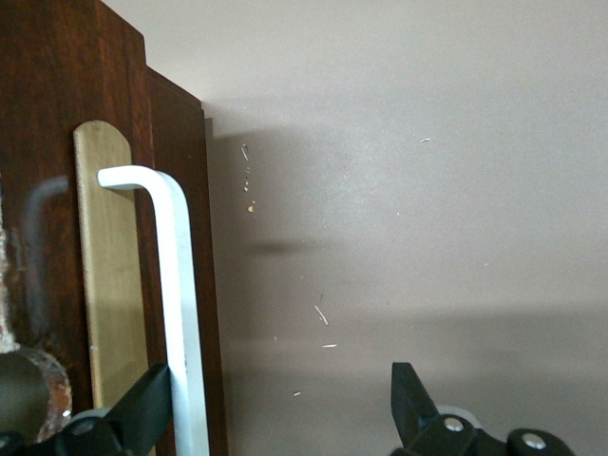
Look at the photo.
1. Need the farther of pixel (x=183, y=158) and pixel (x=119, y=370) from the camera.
Pixel (x=183, y=158).
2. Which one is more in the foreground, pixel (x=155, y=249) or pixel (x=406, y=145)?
Pixel (x=155, y=249).
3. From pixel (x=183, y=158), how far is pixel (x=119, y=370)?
158 mm.
